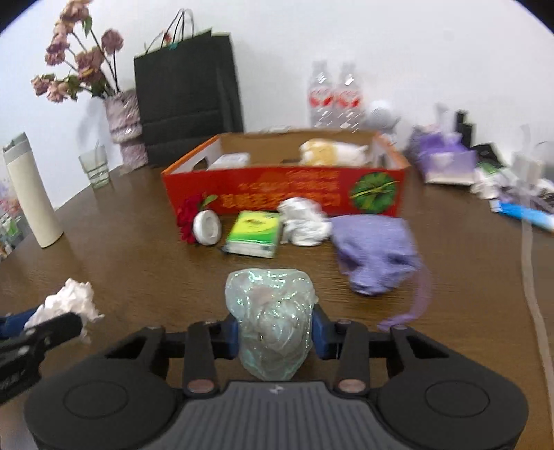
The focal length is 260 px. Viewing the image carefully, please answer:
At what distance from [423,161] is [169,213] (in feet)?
1.505

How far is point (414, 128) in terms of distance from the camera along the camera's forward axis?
50.7cm

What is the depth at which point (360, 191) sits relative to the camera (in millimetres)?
297

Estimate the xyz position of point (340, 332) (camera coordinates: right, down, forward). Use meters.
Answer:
(0.025, 0.033, 0.099)

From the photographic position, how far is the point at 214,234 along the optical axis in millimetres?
300

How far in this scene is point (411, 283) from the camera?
22.5cm

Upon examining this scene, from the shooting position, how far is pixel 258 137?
1.611 feet

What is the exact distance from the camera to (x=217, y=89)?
475mm

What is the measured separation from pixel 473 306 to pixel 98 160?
0.827 metres

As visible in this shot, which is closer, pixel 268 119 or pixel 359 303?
pixel 359 303

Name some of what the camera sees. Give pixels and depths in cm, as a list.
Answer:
- purple tissue pack (447, 159): 35.6 cm
- box (284, 189): 31.3 cm

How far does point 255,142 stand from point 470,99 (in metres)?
0.570

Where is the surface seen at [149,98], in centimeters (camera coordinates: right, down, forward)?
(-32.6, -38.5, 51.2)

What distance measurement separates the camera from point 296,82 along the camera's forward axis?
1.759ft

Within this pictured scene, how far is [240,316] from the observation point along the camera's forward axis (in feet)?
0.398

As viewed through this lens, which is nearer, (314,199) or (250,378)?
(250,378)

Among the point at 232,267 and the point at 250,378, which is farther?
the point at 232,267

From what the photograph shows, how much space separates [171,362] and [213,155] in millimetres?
418
